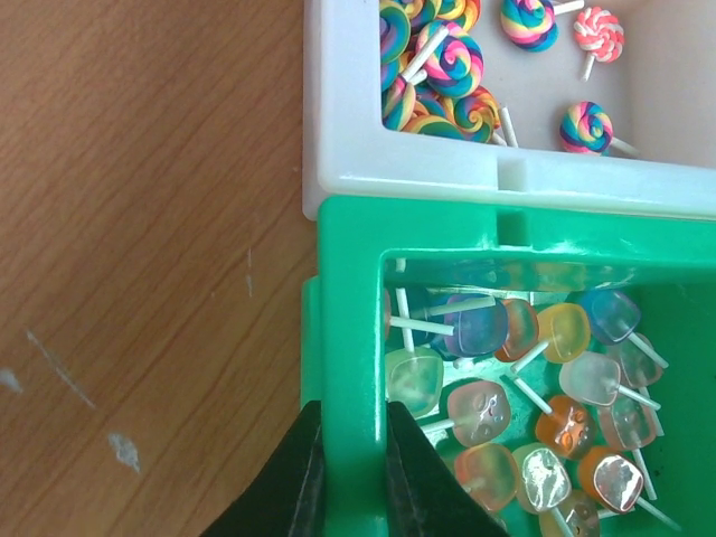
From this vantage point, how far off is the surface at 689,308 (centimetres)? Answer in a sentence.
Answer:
It's roughly 16.4 centimetres from the lens.
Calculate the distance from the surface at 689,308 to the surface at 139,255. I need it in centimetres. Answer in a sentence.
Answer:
It's about 19.8 centimetres.
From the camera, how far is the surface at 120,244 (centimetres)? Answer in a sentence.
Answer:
It's roughly 13.6 centimetres from the lens.
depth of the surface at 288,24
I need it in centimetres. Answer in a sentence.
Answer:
The camera is 15.6 centimetres from the surface at 288,24.
